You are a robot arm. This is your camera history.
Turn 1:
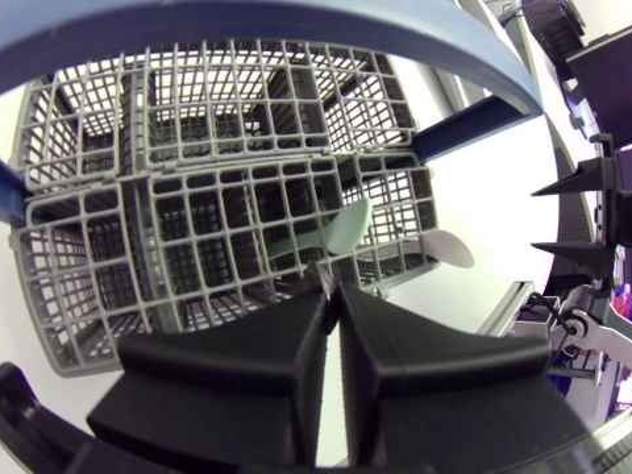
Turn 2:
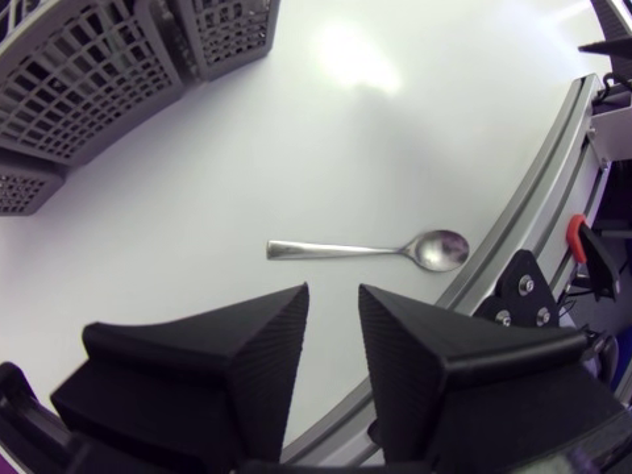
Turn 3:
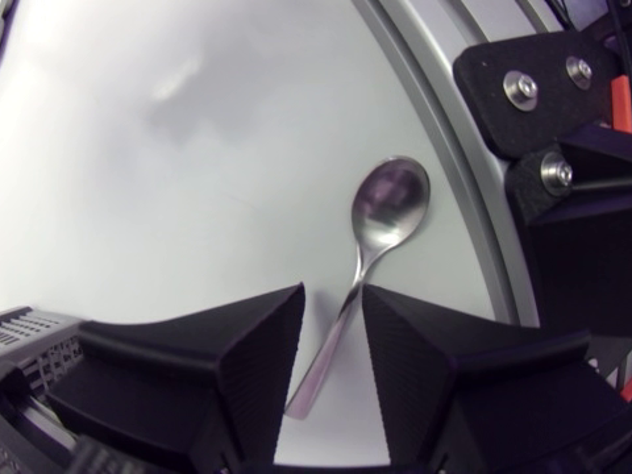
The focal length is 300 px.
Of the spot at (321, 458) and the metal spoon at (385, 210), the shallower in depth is the metal spoon at (385, 210).
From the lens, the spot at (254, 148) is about twelve centimetres away.
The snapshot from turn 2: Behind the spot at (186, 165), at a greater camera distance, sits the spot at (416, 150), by three centimetres.
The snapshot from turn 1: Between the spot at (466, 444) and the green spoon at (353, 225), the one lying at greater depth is the green spoon at (353, 225).
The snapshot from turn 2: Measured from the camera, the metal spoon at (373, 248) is nineteen centimetres away.
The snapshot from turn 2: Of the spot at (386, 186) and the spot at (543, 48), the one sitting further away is the spot at (543, 48).
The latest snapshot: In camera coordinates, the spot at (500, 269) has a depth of eleven centimetres.
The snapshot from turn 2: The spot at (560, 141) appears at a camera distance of twenty centimetres.
